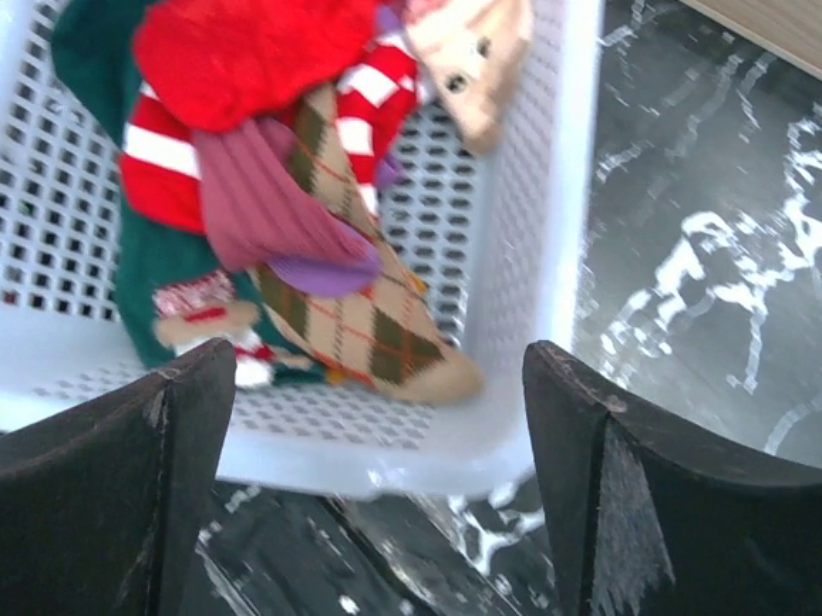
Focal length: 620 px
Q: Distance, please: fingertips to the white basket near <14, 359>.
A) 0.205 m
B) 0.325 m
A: A) 0.205 m
